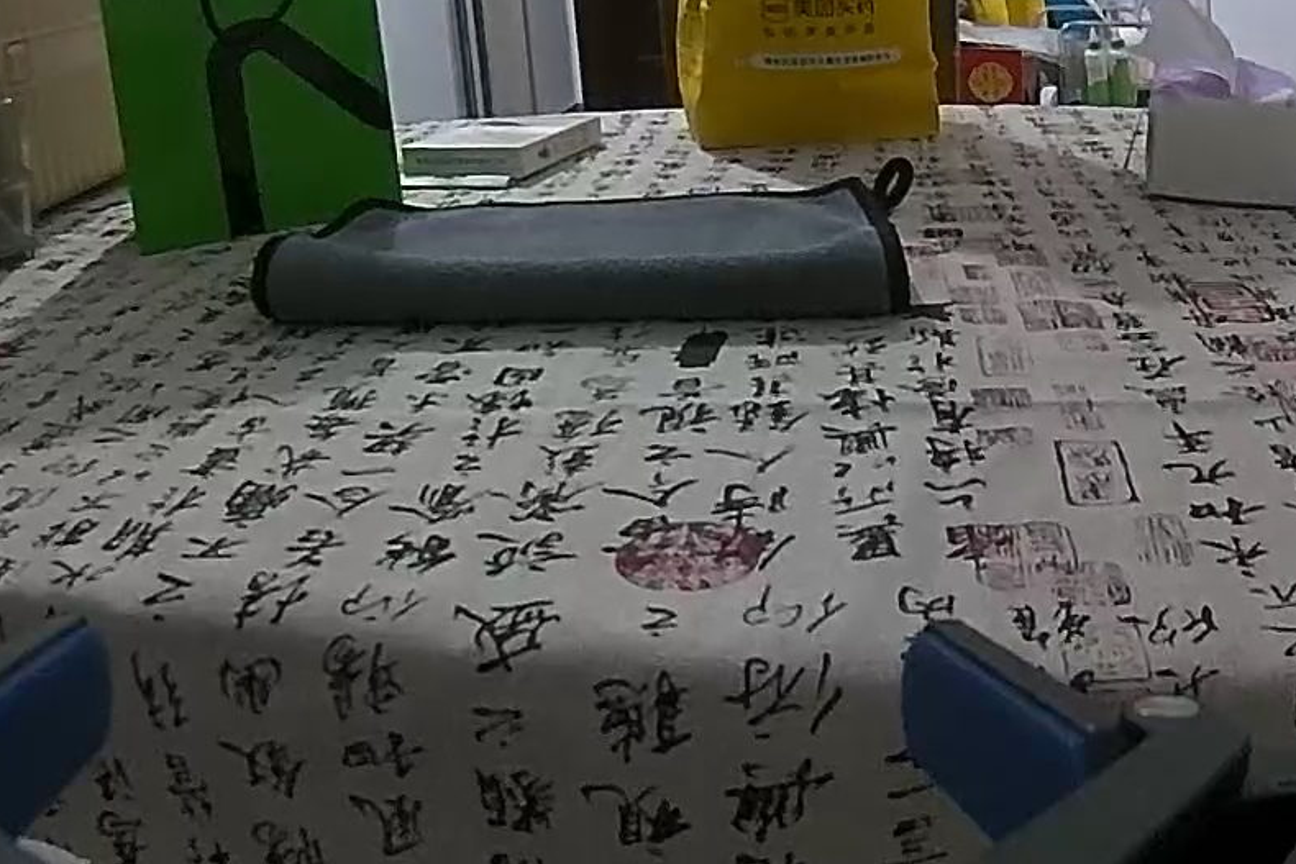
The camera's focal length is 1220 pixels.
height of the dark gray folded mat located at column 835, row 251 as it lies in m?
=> It's 0.029 metres tall.
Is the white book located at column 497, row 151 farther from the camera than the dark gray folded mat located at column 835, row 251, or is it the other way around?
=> That's the white book.
